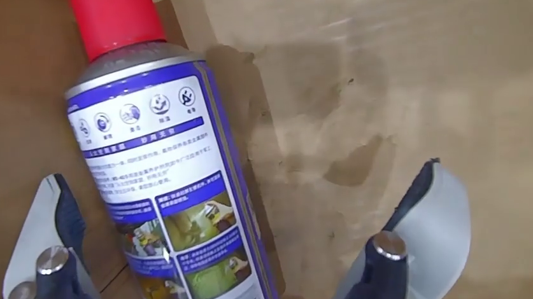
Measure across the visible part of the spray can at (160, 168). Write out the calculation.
Actual span: about 5.8 cm
Endpoints: (98, 189), (235, 145)
Span in the image = sqrt((235 - 98)^2 + (189 - 145)^2) = 144 px
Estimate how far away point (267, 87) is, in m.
0.153
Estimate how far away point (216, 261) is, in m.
0.122
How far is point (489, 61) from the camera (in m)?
0.124
